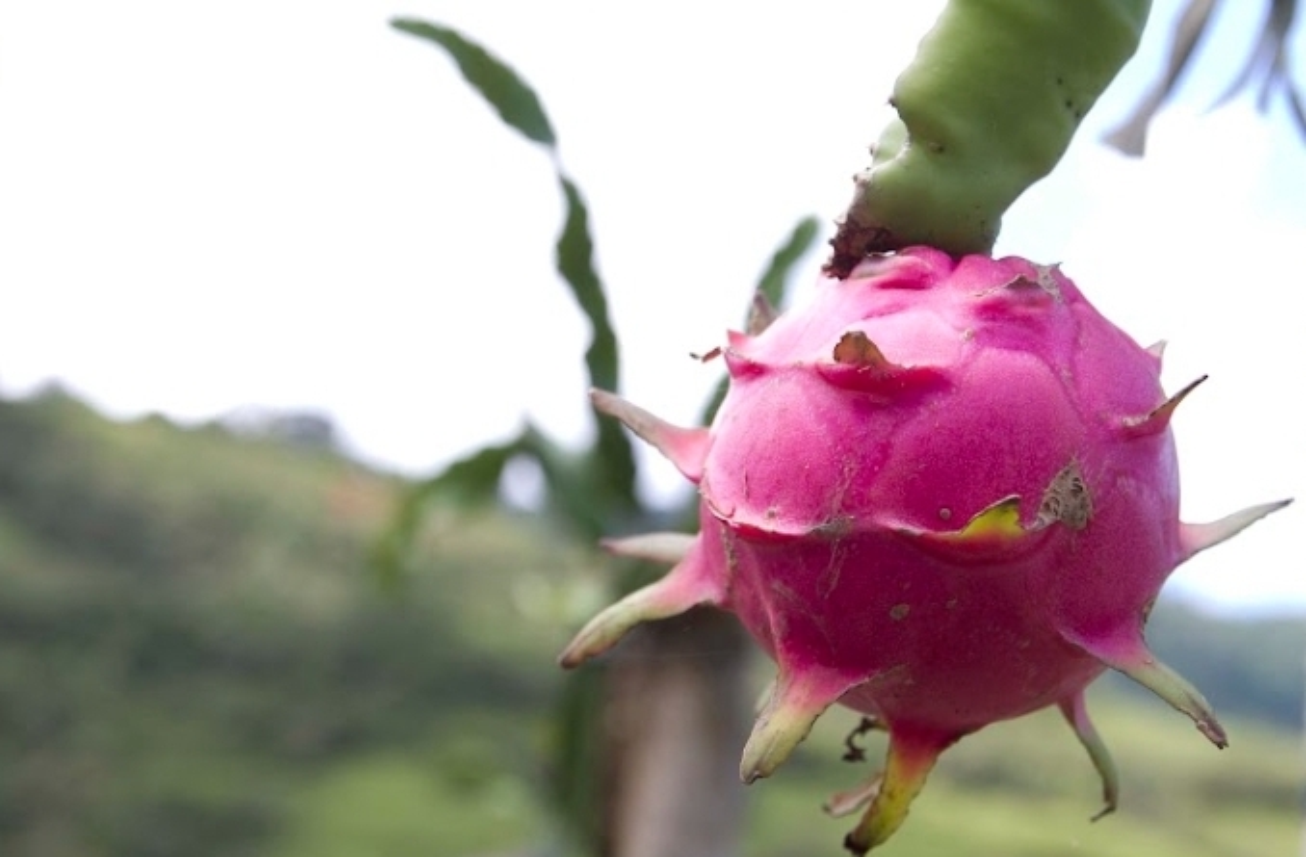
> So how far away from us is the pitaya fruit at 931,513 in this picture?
I'd estimate 38 cm.
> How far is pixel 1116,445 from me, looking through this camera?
It's 39 cm away.
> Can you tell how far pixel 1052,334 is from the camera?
40 cm or so.
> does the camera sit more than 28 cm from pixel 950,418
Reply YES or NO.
YES.
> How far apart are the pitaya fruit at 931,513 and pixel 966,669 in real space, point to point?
approx 3 cm
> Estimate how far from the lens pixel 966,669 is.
39 cm or so.
